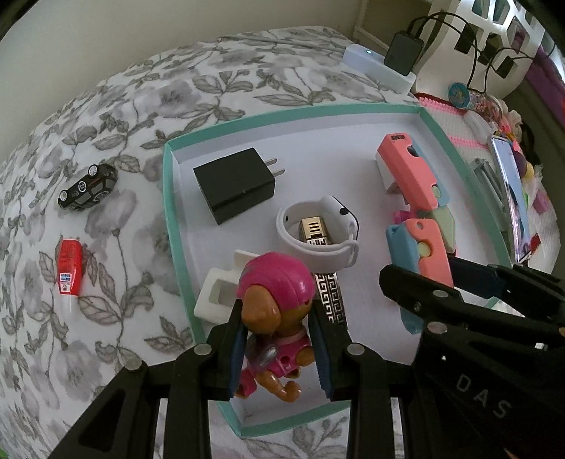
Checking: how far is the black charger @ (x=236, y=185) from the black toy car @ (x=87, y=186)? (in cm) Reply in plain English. 15.4 cm or so.
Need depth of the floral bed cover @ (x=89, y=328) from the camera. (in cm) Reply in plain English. Maybe 13.9 cm.
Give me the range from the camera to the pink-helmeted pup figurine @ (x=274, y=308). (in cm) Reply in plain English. Depth: 9.5 cm.
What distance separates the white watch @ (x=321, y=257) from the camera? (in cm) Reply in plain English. Somewhere near 13.3 cm.
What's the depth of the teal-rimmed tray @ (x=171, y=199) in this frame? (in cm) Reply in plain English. The depth is 16.3 cm.
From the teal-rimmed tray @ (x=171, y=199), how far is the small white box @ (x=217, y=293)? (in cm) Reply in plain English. The distance is about 8.2 cm.
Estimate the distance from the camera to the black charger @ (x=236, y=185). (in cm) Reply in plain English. About 15.9 cm.
